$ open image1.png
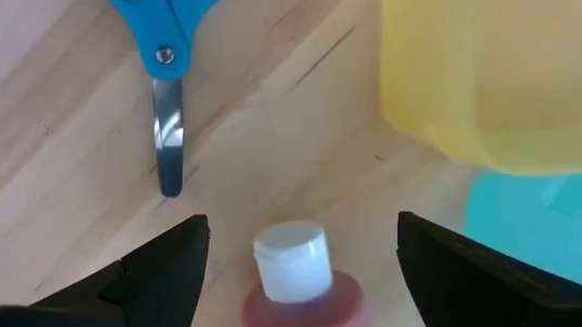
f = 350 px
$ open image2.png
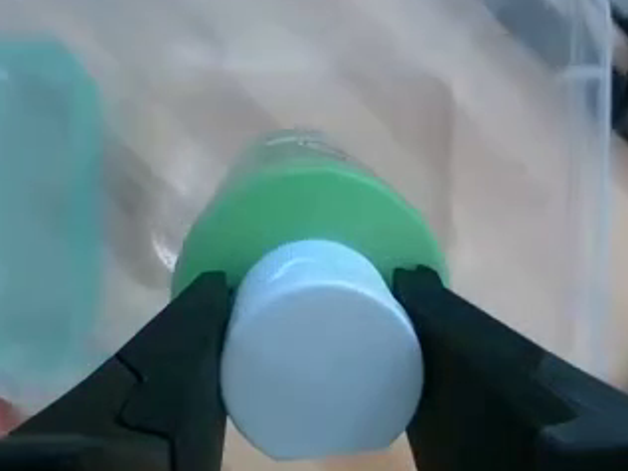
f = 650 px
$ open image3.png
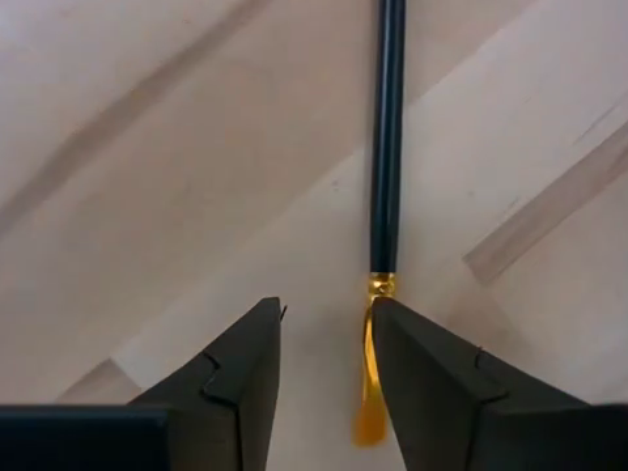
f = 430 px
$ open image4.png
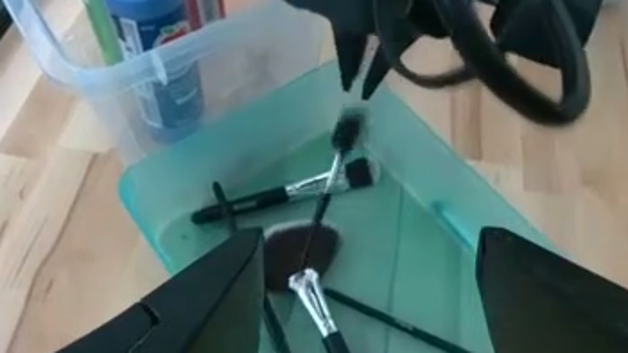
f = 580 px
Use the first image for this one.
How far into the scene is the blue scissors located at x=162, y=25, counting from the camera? Its depth is about 135 mm.
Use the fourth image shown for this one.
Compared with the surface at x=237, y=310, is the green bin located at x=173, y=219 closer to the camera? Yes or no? No.
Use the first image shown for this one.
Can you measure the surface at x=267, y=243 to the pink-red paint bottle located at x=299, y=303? 25 mm or so.
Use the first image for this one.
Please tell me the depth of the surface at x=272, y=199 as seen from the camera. Roughly 158 mm.
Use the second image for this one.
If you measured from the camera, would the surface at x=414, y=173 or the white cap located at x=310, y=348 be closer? It's the white cap located at x=310, y=348.
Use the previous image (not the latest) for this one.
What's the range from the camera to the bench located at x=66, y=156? That's 115 mm.
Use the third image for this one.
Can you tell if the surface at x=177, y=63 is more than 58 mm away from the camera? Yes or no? Yes.
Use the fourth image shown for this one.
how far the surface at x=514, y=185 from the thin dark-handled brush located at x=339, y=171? 132 mm
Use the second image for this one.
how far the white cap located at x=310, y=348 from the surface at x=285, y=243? Approximately 26 mm.
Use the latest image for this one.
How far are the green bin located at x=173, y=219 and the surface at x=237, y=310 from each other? 338 mm
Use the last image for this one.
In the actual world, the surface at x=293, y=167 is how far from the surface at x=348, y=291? I'd say 105 mm.
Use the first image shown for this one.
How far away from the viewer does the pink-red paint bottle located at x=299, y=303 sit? Somewhere near 129 mm.
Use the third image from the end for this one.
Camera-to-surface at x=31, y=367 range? About 392 mm.
